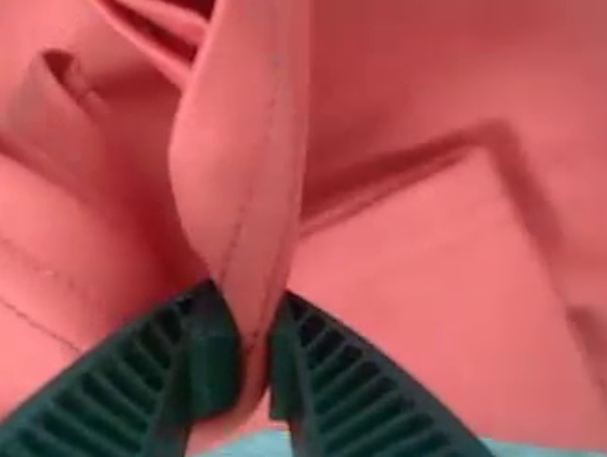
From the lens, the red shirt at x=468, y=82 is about 19.0 centimetres away.
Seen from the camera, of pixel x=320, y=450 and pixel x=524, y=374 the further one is pixel x=524, y=374.
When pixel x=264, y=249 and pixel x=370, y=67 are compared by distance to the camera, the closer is pixel x=264, y=249.
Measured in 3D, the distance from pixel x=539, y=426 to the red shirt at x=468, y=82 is 8.8 centimetres.
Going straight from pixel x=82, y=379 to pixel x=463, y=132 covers 11.6 centimetres.
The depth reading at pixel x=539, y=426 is 21.3 centimetres.
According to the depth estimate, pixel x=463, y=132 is 19.3 centimetres from the camera.
